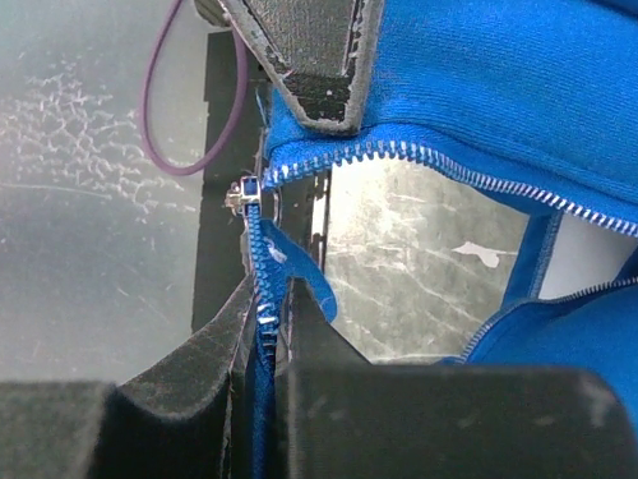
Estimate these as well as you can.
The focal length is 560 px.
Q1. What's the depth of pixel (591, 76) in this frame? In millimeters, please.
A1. 141

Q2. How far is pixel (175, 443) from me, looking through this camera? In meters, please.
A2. 0.046

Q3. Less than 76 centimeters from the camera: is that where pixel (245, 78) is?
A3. Yes

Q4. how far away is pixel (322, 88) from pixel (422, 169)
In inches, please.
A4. 13.1

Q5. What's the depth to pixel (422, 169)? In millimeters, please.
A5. 440

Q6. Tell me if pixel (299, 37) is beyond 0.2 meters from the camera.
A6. No

